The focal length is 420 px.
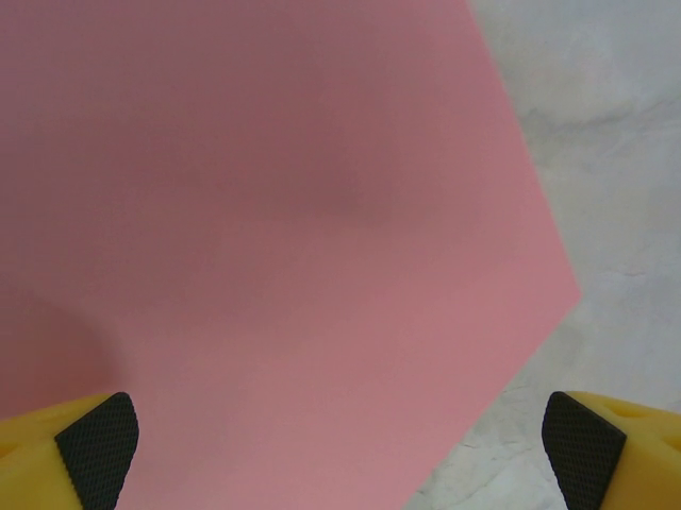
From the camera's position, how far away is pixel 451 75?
129 millimetres

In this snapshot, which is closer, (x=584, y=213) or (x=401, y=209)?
(x=401, y=209)

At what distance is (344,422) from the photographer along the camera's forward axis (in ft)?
0.444

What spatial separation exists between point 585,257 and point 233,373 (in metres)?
0.155

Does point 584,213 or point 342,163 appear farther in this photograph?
point 584,213

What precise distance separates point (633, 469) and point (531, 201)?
10.9 cm

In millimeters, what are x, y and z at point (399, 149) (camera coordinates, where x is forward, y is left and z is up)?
(126, -20, 32)

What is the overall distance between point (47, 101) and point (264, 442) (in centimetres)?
10.2

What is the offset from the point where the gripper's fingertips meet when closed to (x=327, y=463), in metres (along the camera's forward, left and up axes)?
(0.043, 0.003, -0.033)

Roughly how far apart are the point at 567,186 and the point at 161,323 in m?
0.156

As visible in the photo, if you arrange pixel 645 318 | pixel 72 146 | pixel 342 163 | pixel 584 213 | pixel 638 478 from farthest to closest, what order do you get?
1. pixel 645 318
2. pixel 584 213
3. pixel 342 163
4. pixel 72 146
5. pixel 638 478

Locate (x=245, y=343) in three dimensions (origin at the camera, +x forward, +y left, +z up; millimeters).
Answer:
(114, 24, -24)

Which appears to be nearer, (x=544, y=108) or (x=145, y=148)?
(x=145, y=148)

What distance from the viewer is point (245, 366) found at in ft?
0.379

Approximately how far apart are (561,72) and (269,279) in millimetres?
130

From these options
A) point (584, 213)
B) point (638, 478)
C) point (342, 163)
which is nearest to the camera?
point (638, 478)

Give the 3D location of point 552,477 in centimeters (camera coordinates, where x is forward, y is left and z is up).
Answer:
(20.3, -10.7, -10.9)

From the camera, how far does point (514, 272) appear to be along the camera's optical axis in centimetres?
16.0

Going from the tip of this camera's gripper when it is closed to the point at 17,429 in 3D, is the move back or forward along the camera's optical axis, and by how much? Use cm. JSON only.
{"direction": "back", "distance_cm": 2.0}

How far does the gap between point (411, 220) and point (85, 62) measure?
0.308 feet

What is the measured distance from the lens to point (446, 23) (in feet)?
0.409

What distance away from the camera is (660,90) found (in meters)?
0.182

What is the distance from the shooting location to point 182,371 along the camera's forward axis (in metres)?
0.108

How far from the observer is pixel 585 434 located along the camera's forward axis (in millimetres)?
78

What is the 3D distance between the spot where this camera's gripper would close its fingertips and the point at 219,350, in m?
0.038

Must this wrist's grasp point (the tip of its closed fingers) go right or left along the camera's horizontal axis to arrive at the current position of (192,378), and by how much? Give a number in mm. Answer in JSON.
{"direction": "left", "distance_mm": 38}

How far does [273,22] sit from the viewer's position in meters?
0.102
